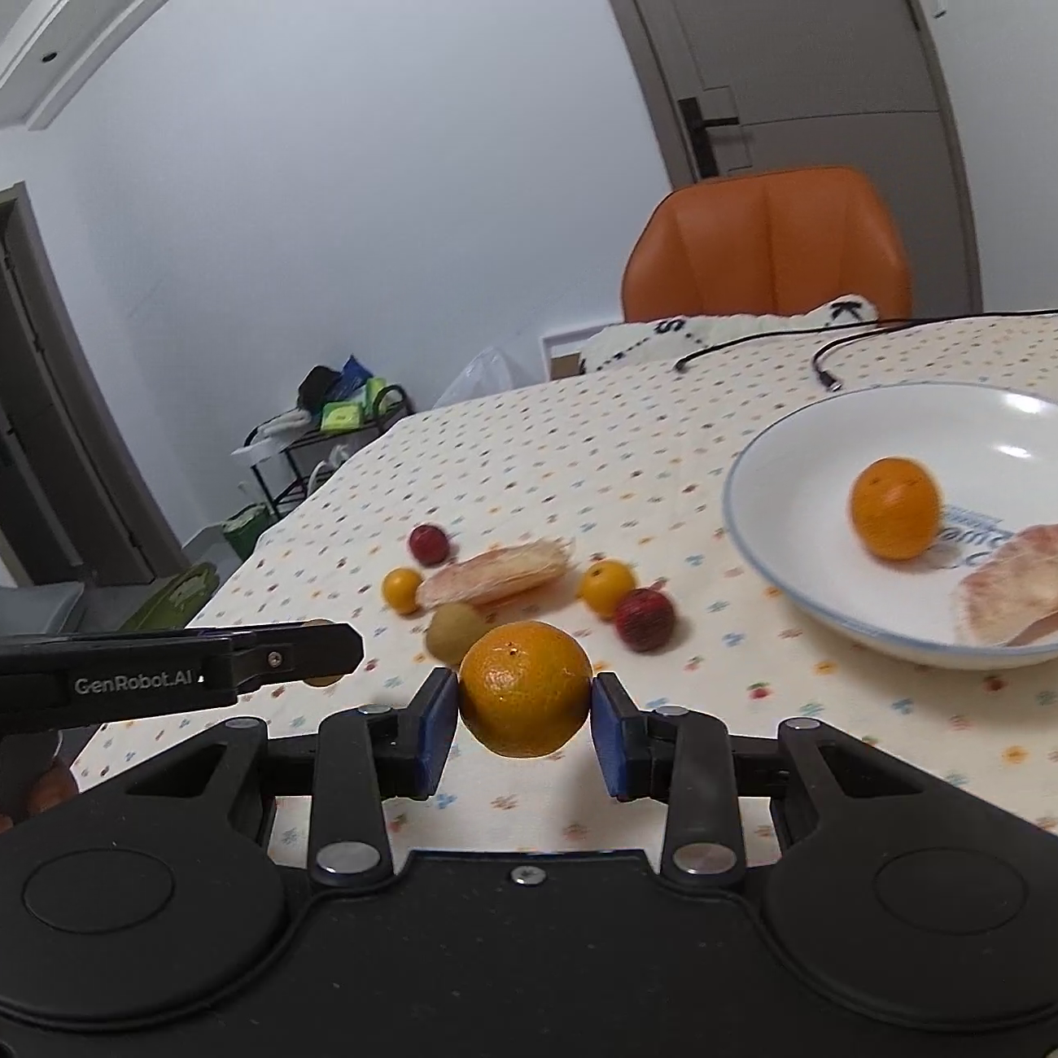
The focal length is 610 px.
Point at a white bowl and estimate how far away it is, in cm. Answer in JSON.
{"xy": [1014, 461], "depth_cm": 23.6}
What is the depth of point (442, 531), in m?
0.360
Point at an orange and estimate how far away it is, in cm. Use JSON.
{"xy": [526, 677], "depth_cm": 13.4}
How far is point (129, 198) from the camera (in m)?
1.825
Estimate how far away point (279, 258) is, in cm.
187.8
